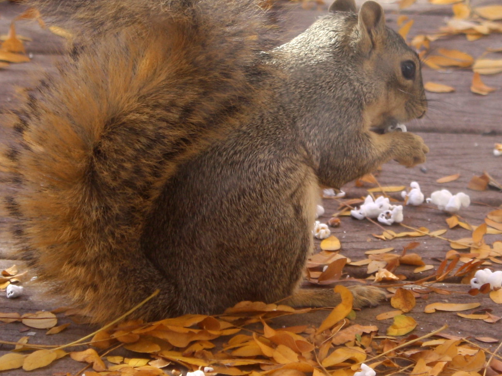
### Which is farther from the spot the photo was taken from, the squirrel or the piece of popcorn at (371, 208)?
1) the squirrel
2) the piece of popcorn
2

### What is the real-world size of the piece of popcorn at (371, 208) at its longest?
1) 0.253 metres
2) 0.059 metres
3) 0.029 metres
4) 0.123 metres
3

### Calculate the distance from the piece of popcorn at (371, 208) to the squirrel at (196, 131).
1) 0.181 metres
2) 0.435 metres
3) 0.116 metres
4) 0.280 metres
1

